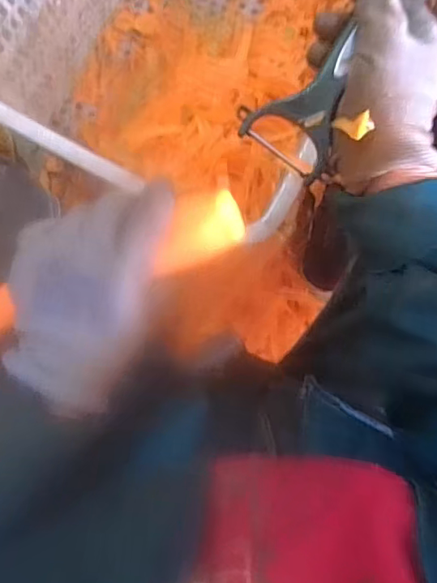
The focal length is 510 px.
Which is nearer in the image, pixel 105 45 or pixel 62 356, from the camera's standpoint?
pixel 62 356

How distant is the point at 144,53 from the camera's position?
31.52 inches

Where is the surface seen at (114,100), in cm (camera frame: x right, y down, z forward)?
(-17.2, -31.7, 80.3)

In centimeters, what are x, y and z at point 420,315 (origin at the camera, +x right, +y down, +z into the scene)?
(11.1, 1.0, 29.2)

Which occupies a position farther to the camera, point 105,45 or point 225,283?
point 105,45

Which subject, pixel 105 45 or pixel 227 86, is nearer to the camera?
pixel 227 86

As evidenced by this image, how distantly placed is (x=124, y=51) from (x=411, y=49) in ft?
2.143

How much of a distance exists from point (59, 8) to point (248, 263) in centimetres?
45.9

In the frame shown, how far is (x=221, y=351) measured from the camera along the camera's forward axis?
51.3cm

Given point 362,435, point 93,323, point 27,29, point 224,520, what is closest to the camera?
point 224,520

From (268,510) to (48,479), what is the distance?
0.121m

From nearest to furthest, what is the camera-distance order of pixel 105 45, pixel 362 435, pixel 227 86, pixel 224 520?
1. pixel 224 520
2. pixel 362 435
3. pixel 227 86
4. pixel 105 45

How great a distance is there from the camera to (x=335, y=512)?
10.34 inches

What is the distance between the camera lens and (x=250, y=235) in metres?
0.523

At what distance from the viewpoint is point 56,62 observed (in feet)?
2.481

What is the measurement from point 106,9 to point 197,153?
331 millimetres

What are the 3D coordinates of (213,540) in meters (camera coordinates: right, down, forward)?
(-0.003, 0.110, 0.256)

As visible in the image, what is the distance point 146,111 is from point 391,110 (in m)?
0.575

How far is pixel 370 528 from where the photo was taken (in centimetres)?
25.1

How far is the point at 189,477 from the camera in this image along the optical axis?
0.296 m

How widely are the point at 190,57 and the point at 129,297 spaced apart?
0.613 meters

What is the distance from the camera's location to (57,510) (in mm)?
283

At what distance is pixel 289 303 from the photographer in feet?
2.518
